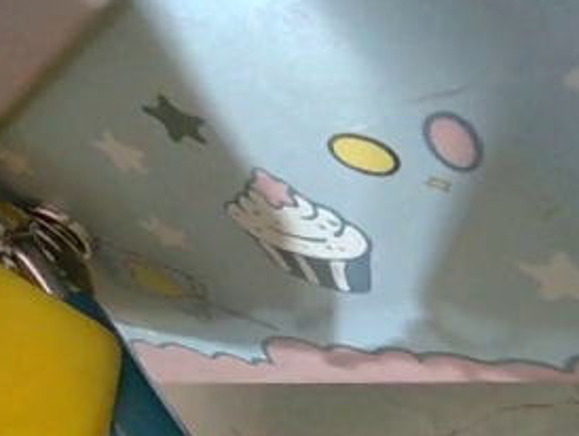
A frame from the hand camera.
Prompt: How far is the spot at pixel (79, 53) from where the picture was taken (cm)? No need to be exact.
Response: Close to 6 cm.

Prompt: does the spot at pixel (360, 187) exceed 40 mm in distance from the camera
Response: yes

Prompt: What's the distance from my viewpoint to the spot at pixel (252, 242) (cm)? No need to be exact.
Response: Its depth is about 8 cm.

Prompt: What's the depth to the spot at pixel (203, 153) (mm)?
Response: Its depth is about 67 mm.

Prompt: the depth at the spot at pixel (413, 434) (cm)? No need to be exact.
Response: Looks like 16 cm.

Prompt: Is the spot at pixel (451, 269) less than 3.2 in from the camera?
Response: yes

